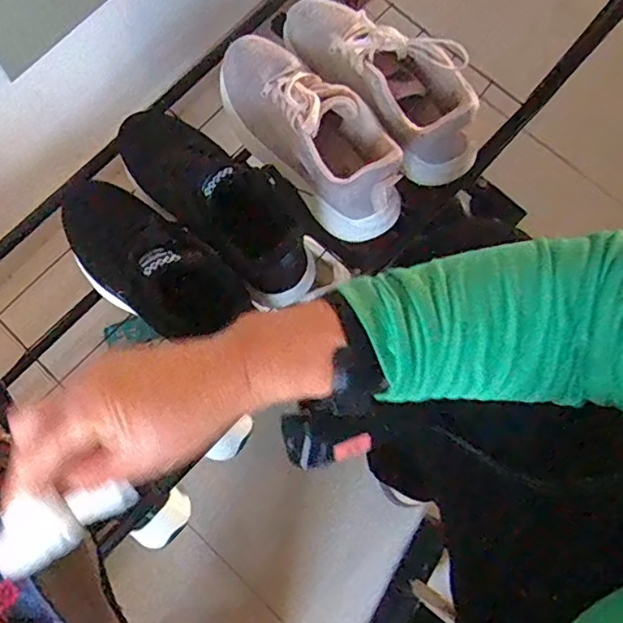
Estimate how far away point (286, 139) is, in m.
0.531
